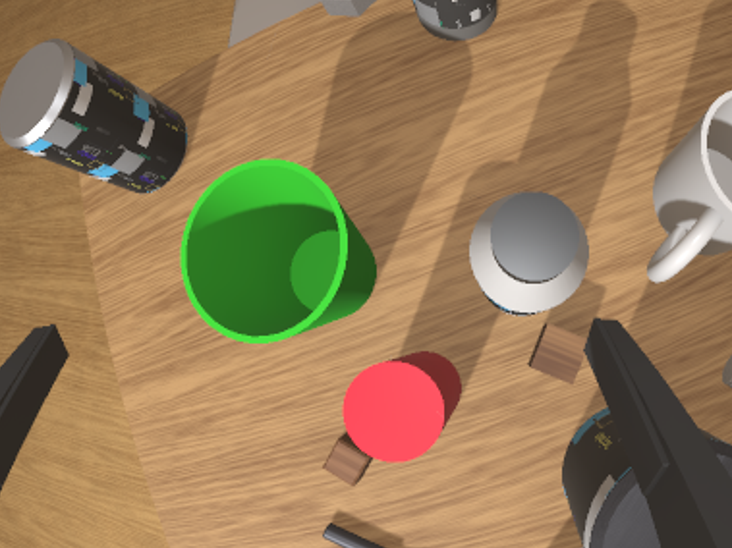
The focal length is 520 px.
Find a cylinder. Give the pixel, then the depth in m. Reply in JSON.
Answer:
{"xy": [402, 406], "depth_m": 0.201}

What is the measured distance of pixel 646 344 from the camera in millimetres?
254

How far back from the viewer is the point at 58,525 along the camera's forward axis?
3.972 feet

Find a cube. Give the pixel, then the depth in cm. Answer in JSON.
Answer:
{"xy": [346, 460], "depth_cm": 27.0}

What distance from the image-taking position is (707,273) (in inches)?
9.77

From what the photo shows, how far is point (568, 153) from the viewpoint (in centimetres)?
27.5

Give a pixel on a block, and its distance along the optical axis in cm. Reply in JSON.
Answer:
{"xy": [559, 354], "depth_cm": 24.5}

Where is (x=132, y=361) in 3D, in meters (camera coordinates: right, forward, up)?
(-0.163, 0.336, -0.062)

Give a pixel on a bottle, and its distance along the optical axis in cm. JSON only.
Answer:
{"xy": [528, 253], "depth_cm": 16.5}

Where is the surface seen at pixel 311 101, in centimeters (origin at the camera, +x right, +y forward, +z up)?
(-3.4, 32.0, 11.0)

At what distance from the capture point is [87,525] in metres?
1.181

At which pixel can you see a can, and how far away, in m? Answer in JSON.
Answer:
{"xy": [626, 514], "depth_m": 0.152}

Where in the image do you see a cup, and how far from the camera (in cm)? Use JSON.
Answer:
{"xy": [273, 253], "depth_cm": 28.7}

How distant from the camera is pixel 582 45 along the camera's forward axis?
27.8 centimetres

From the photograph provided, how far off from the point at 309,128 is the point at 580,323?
19.9 centimetres

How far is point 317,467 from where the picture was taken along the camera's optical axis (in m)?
0.295

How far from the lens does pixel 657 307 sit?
10.02 inches
